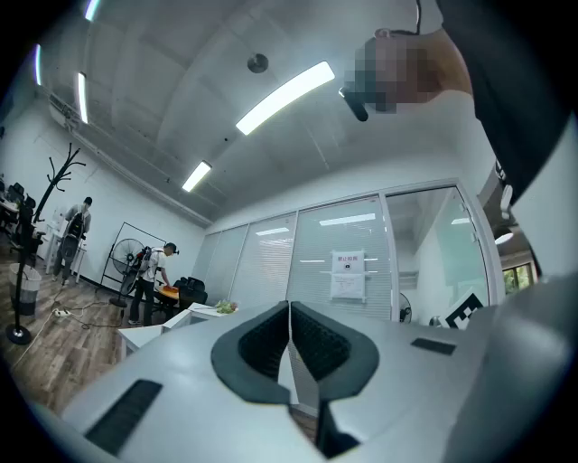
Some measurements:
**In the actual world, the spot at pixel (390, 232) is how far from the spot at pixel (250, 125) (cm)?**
They're about 199.2 centimetres apart.

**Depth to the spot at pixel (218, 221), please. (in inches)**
Around 151.2 inches.

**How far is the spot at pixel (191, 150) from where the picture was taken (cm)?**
I'd say 273.8 centimetres.

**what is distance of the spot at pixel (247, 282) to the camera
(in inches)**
That's 82.2 inches.

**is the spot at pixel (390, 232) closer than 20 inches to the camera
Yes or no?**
No.

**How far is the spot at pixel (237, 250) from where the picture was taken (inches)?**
Maybe 102.8 inches.

